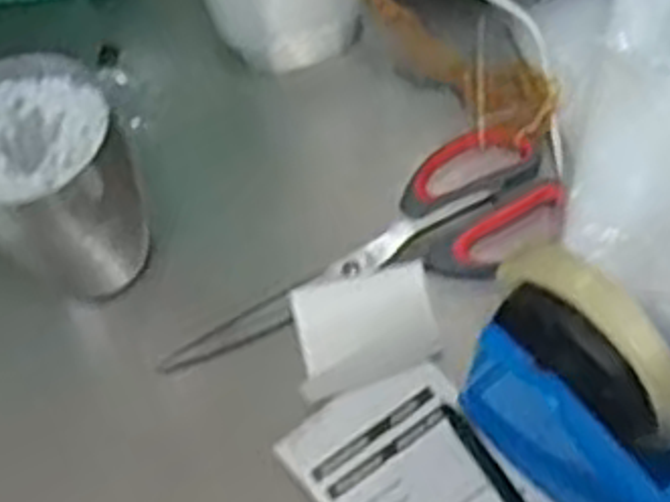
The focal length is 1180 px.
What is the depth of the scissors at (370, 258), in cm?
55.1
